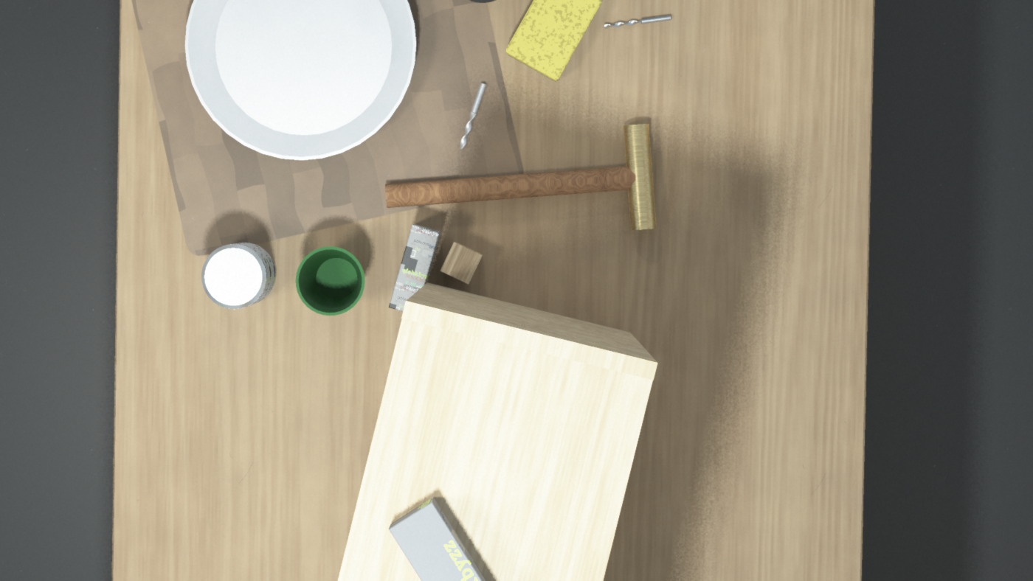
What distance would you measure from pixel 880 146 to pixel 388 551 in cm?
140.3

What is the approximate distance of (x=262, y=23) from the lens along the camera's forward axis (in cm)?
292.6

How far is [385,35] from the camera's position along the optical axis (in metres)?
2.93

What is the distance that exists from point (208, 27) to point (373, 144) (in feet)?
0.69

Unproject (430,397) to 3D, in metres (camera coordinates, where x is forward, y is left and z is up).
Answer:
(2.373, 0.073, -0.092)

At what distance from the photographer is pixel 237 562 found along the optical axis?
9.673 ft

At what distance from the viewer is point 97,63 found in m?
3.58

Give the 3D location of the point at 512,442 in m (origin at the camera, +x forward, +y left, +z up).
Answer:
(2.374, 0.003, -0.130)

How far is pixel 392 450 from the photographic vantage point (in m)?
2.38

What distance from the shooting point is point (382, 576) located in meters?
2.38

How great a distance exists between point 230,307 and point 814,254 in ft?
2.03

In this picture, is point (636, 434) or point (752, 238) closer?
point (636, 434)

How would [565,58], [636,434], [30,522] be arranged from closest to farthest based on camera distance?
[636,434], [565,58], [30,522]

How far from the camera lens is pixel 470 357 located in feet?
7.78

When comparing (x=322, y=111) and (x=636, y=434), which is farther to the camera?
(x=322, y=111)

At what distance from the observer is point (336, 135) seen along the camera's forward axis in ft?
9.57

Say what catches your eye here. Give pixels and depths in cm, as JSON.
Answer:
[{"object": "hammer", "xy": [549, 183], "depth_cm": 291.0}, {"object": "box", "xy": [415, 264], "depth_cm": 286.5}]

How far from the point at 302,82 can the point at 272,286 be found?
218mm
